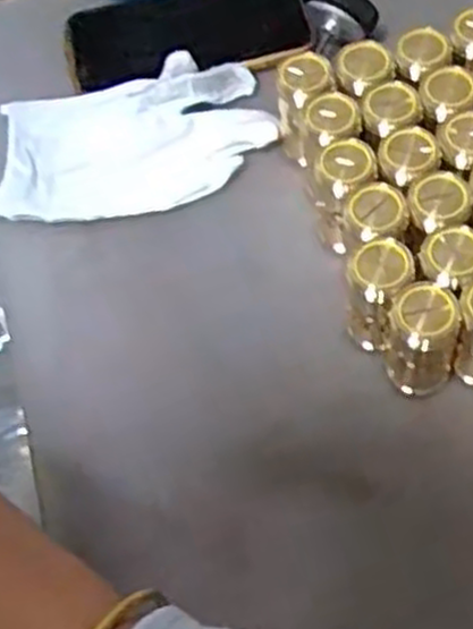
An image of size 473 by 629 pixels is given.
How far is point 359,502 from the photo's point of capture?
1.383 feet

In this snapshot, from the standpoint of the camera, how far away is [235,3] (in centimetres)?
58.3

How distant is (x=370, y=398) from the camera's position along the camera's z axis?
0.44 m

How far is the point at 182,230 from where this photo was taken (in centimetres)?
50.3

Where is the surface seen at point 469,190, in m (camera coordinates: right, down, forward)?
(0.115, -0.061, 0.426)

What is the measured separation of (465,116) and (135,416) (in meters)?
0.23

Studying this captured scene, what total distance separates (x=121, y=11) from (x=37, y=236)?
178mm

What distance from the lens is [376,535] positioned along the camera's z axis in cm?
41.4

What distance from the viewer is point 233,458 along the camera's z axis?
441 mm

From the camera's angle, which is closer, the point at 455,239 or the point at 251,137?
the point at 455,239

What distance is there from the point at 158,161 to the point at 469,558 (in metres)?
0.28

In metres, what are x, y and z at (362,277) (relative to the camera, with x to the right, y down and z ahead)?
(0.059, -0.018, 0.410)

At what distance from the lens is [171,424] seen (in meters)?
0.46

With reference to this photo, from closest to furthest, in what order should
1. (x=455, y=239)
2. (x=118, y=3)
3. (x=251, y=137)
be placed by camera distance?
(x=455, y=239)
(x=251, y=137)
(x=118, y=3)

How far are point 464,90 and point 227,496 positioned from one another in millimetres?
243

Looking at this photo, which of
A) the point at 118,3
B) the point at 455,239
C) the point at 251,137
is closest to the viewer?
the point at 455,239

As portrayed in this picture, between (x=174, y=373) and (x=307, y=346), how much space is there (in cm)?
7.2

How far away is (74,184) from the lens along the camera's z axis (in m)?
0.52

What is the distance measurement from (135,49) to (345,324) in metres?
0.27

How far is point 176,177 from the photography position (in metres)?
0.51

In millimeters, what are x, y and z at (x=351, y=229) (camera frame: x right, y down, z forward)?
(57, -42, 433)

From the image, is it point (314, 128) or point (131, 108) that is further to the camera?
point (131, 108)

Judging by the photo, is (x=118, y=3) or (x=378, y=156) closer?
(x=378, y=156)
